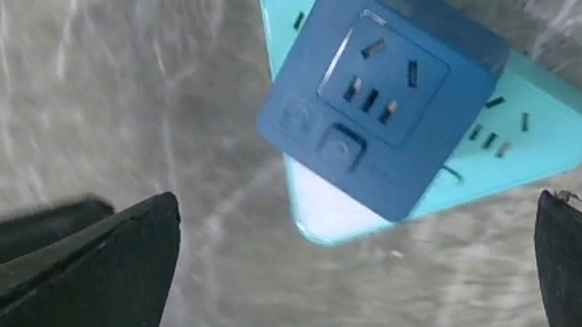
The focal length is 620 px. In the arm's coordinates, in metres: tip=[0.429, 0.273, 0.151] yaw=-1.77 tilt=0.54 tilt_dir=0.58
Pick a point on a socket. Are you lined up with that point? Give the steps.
Socket: at (532, 131)
Going straight down, the gripper lands at: (416, 131)
Error right in the picture ≈ 0.026 m
Error up in the picture ≈ -0.023 m
Picture right, in the arm's axes = (cos(yaw), sin(yaw)) = (cos(-1.77), sin(-1.77)) = (-0.198, -0.980)
Picture up, in the arm's axes = (-sin(yaw), cos(yaw)) = (0.980, -0.198)
Move = error right · picture right + error up · picture up = 0.026 · (-0.198, -0.980) + (-0.023) · (0.980, -0.198) = (-0.028, -0.021) m
Goal = tip + move = (0.429, 0.273) + (-0.028, -0.021) = (0.401, 0.252) m
Length of the move = √((-0.028)² + (-0.021)²) = 0.035 m
Lined up (within 0.02 m)? 0.035 ≥ 0.02, so no
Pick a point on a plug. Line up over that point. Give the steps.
Plug: at (386, 79)
Going straight down, the gripper lands at: (416, 131)
Error right in the picture ≈ -0.010 m
Error up in the picture ≈ 0.014 m
Picture right, in the arm's axes = (cos(yaw), sin(yaw)) = (cos(-1.77), sin(-1.77)) = (-0.198, -0.980)
Picture up, in the arm's axes = (-sin(yaw), cos(yaw)) = (0.980, -0.198)
Move = error right · picture right + error up · picture up = -0.010 · (-0.198, -0.980) + 0.014 · (0.980, -0.198) = (0.016, 0.007) m
Goal = tip + move = (0.429, 0.273) + (0.016, 0.007) = (0.445, 0.280) m
Length of the move = √(0.016² + 0.007²) = 0.017 m
Lined up to begin with (within 0.02 m)? 0.017 < 0.02, so yes
